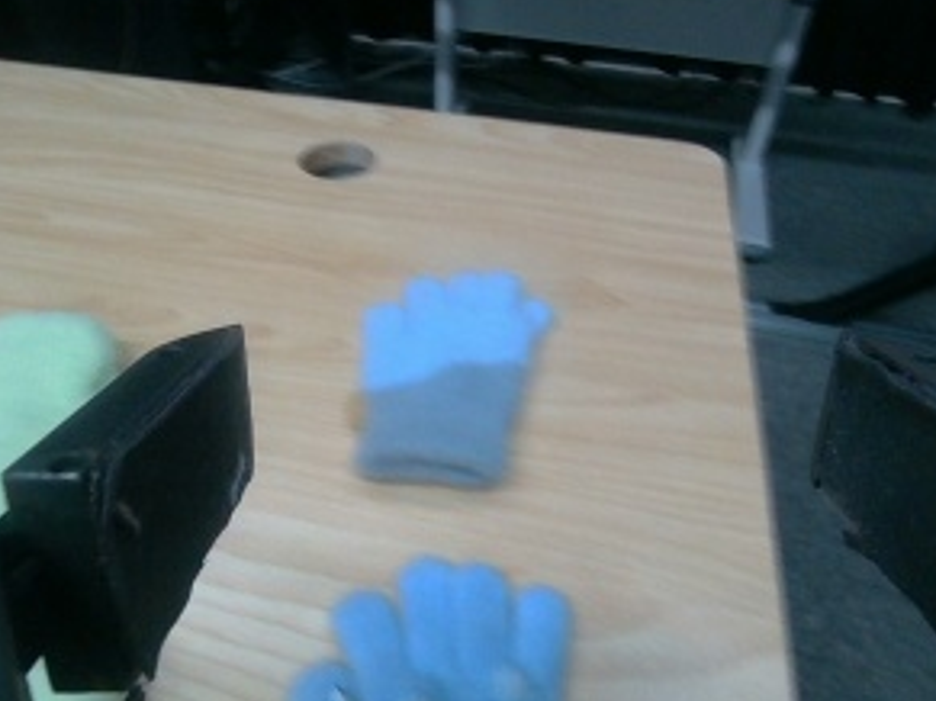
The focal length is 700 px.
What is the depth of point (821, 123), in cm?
193.8
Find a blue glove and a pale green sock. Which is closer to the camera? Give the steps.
Blue glove: pixel (455, 657), depth ≈ 21.5 cm
Pale green sock: pixel (30, 368), depth ≈ 28.1 cm
Compare the depths: 21.5 < 28.1
Answer: blue glove
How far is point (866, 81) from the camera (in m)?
1.76
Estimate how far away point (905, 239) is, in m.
1.53
